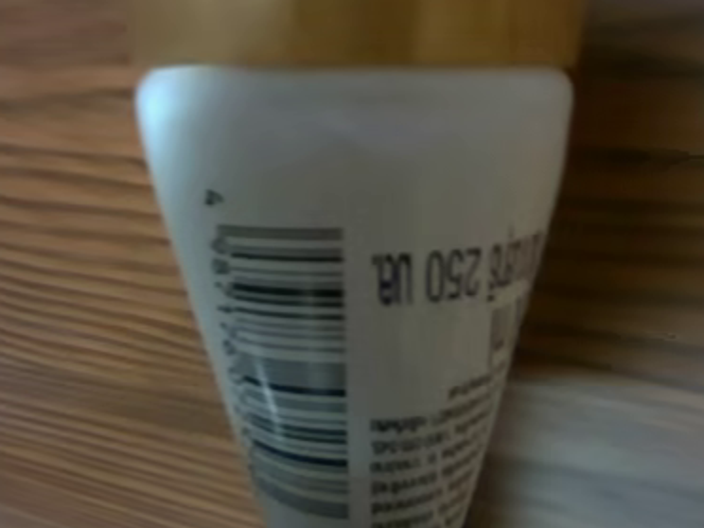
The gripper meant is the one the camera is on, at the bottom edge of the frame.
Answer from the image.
The gripper's vertical error to the barcode at column 282, row 264, expressed in its own frame, is 0.051 metres up.
The sideways and vertical offset from the gripper's axis to the white tube at column 358, row 182 is 0.000 metres to the left and 0.058 metres up.
I need to move sideways to line up with the barcode at column 282, row 264, and the move is 0.007 metres to the left.
